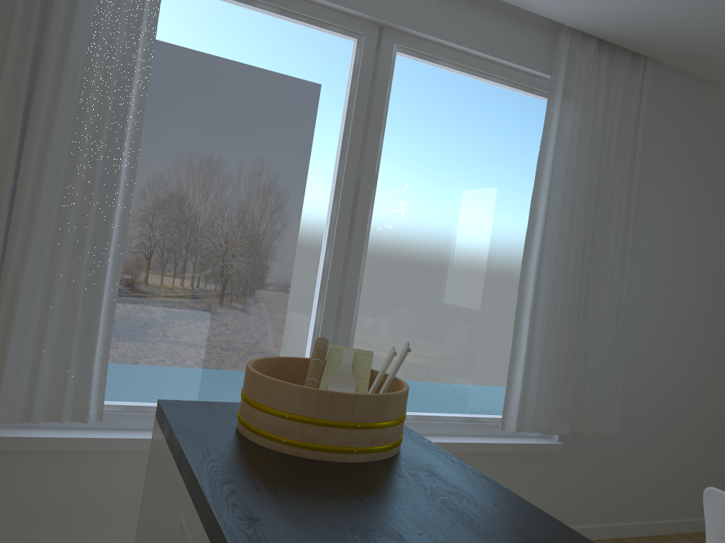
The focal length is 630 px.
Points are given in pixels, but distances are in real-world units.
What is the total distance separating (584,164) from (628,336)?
1054 millimetres

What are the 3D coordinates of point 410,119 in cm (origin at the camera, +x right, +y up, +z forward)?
(24, 74, 304)

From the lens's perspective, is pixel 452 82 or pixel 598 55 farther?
pixel 598 55

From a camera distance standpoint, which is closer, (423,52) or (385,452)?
(385,452)

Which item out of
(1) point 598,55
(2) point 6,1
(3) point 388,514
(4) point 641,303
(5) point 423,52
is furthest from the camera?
(4) point 641,303

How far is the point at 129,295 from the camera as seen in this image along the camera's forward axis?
2.56 metres

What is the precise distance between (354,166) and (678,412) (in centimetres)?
255

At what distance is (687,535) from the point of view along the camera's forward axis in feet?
12.8

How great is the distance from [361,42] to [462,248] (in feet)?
3.72

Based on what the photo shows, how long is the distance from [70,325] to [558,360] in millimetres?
2314

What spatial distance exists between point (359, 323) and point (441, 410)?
0.66 metres

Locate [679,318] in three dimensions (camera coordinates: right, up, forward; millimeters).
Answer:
(1907, -278, 3810)

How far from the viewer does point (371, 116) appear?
291 cm

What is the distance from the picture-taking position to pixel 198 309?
2.68m

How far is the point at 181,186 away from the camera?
8.55 ft

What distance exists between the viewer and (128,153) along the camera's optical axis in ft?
7.85

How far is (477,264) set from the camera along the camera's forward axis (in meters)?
3.27

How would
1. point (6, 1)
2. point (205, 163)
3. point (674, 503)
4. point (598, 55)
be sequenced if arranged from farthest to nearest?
point (674, 503)
point (598, 55)
point (205, 163)
point (6, 1)

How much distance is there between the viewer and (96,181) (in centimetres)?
229

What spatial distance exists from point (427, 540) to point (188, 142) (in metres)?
2.05

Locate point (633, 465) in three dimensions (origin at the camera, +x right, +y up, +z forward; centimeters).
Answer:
(157, -112, 373)

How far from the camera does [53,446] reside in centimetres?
236

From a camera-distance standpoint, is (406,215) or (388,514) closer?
(388,514)
